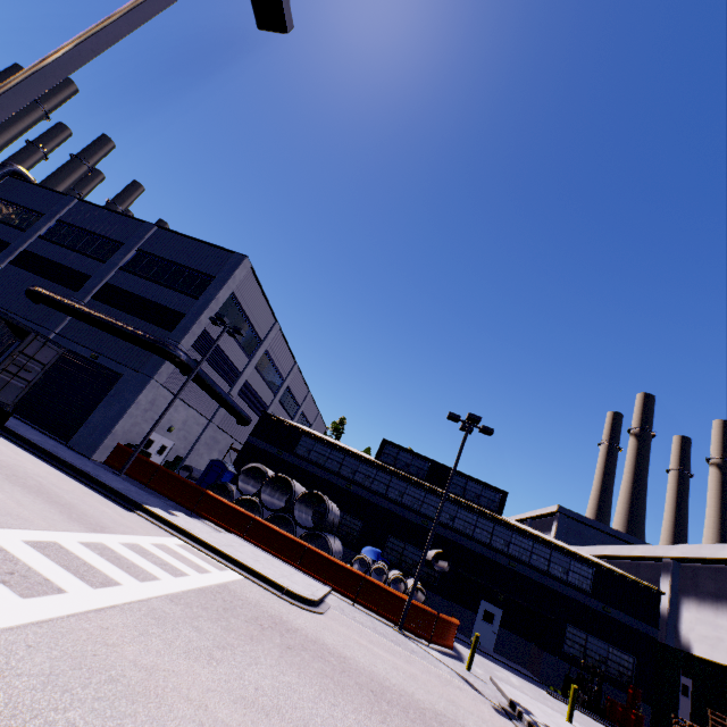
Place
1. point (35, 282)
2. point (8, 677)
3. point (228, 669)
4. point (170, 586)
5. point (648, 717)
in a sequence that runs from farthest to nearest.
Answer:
point (35, 282) > point (648, 717) > point (170, 586) > point (228, 669) > point (8, 677)

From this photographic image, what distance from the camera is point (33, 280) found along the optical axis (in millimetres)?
25125

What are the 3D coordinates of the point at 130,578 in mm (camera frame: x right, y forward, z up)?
(-4867, 7578, -4488)

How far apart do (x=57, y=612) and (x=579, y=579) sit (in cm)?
2829

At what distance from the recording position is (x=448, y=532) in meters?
25.3

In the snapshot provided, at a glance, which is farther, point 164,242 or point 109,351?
point 164,242

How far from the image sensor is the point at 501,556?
24484 millimetres

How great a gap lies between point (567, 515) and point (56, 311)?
174 feet

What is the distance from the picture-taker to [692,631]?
21.5 m

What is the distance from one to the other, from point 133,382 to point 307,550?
1361 centimetres

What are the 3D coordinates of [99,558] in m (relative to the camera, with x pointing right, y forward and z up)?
(-5.68, 7.81, -4.19)

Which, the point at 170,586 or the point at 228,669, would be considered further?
the point at 170,586

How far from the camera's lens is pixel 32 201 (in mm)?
28922

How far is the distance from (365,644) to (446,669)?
4.16 m

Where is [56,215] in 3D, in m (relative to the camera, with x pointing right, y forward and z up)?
(-23.44, 27.73, 11.31)

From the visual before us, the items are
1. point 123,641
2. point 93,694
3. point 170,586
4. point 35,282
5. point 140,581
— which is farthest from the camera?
point 35,282

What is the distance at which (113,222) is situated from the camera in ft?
89.9

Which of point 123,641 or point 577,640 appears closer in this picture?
point 123,641

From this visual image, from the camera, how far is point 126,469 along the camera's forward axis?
63.7ft

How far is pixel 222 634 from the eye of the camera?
718 cm

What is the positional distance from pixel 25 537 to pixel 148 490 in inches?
513

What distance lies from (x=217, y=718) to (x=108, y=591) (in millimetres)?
3338

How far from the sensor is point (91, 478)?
14.2 m
